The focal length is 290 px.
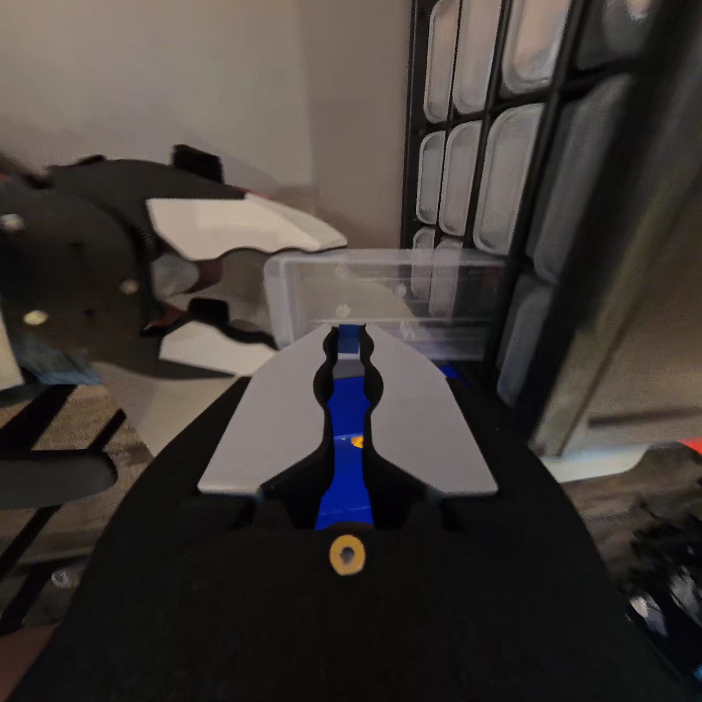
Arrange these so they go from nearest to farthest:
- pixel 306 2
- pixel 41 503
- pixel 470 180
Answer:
pixel 470 180
pixel 306 2
pixel 41 503

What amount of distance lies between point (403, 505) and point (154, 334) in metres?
0.151

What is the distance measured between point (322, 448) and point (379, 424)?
0.054ft

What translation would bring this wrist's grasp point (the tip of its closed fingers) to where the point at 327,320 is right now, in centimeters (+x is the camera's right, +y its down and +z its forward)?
(-1.3, -0.8, 2.9)

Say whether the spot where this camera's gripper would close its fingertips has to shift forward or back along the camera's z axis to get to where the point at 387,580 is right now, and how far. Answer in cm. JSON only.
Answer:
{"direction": "back", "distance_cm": 9.7}

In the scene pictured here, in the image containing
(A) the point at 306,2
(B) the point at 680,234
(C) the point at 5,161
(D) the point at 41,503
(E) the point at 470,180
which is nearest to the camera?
(B) the point at 680,234

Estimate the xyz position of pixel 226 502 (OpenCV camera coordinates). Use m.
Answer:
(-0.026, 0.031, 0.061)

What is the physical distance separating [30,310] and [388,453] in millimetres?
170

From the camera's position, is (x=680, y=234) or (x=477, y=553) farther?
(x=680, y=234)

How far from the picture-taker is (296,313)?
0.523 feet

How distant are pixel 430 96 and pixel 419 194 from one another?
0.054 m

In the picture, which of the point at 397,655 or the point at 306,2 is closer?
the point at 397,655

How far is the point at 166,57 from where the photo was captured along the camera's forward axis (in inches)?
7.78

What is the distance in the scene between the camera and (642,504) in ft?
6.547

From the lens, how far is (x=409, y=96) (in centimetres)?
21.0

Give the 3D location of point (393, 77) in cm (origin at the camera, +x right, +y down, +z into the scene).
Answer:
(3.1, -20.1, 21.6)

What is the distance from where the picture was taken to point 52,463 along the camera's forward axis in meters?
0.362

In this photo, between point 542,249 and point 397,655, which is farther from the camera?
point 542,249

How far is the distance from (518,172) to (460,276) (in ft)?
0.166

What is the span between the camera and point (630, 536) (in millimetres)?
2278

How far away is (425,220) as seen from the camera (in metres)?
0.220

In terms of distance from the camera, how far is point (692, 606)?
2800mm

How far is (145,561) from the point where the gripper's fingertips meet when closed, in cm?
10.9

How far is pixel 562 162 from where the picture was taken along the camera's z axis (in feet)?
0.289

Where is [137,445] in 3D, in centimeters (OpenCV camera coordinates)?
(-90.5, 39.9, 125.0)

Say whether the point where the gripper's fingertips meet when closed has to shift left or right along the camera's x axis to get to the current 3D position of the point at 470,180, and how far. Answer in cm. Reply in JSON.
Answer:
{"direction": "right", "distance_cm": 6.7}

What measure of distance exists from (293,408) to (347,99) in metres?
0.246
